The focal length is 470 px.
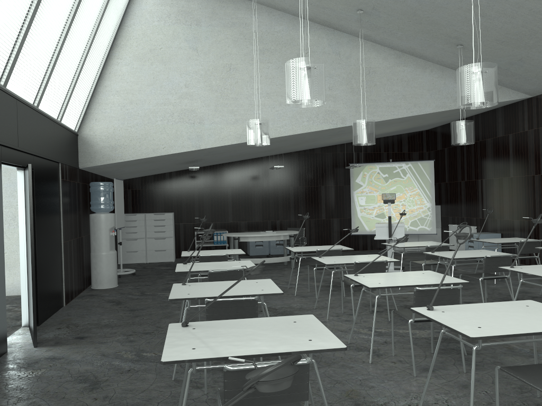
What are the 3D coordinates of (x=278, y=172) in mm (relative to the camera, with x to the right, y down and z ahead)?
(185, -803, 12167)

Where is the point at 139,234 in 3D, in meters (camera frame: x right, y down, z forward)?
(-3.08, 0.74, 11.01)

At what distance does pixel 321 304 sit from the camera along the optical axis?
6203mm

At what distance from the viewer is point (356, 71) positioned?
838 cm

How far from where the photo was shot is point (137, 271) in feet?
31.8

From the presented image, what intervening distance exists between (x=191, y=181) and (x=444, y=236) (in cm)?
666

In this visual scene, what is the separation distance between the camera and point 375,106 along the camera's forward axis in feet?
27.6

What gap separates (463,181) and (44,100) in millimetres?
9217

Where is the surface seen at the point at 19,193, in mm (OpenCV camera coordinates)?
(-2883, -112, 5377)

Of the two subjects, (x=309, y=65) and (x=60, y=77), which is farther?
(x=60, y=77)

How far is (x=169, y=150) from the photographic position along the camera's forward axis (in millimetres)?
7767

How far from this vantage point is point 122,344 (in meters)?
4.65

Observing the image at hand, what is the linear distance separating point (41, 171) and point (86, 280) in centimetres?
272

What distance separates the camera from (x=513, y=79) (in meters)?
8.41

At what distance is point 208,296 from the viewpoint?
3667 mm

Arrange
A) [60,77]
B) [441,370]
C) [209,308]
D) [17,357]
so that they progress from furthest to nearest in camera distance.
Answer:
[60,77] > [17,357] > [441,370] > [209,308]

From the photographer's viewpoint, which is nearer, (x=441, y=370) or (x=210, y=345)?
(x=210, y=345)

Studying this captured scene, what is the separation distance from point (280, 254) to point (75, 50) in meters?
6.88

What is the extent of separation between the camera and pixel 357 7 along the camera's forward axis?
7392 mm

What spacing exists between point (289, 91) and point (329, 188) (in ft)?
27.7

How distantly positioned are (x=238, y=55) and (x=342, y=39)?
74.4 inches

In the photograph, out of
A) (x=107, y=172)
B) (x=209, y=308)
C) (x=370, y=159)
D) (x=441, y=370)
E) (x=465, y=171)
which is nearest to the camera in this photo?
(x=209, y=308)

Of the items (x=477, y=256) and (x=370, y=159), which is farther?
(x=370, y=159)
